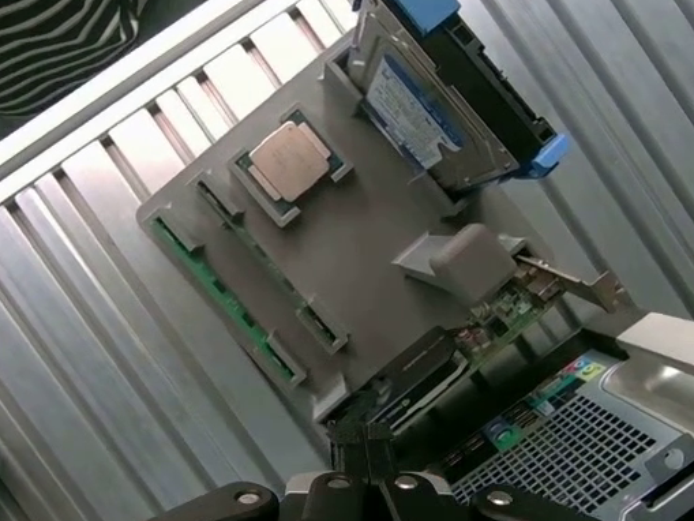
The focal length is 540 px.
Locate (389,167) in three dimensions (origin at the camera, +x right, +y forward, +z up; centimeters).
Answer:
(2.9, 37.1, 6.5)

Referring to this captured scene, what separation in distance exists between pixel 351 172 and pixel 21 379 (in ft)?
0.889

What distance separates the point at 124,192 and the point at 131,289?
68 millimetres

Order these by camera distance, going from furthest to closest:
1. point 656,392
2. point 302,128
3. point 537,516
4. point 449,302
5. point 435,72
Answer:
point 449,302, point 302,128, point 656,392, point 435,72, point 537,516

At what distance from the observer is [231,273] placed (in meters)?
0.366

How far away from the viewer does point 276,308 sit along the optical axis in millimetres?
369

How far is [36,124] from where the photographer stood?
14.28 inches

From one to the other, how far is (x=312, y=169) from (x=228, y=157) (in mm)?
61

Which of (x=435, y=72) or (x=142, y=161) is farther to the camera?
(x=142, y=161)

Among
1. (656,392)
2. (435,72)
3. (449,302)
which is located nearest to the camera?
(435,72)

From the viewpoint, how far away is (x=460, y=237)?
0.786 feet

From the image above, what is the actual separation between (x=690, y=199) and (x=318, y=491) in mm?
396

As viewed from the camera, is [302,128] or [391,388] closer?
[391,388]

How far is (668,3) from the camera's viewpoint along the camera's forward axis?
388 mm

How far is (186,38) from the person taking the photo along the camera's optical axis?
366 millimetres

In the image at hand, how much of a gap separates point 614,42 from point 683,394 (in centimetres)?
25.0

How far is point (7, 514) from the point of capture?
0.374m

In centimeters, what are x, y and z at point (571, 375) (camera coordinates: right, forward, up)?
(14.7, 35.7, -7.5)

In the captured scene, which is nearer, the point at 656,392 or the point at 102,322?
the point at 656,392

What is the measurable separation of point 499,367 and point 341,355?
115 millimetres

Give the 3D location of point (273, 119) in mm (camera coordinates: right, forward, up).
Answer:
(-51, 365, 97)

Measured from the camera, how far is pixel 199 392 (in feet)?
1.236

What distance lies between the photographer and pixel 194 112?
36.9cm
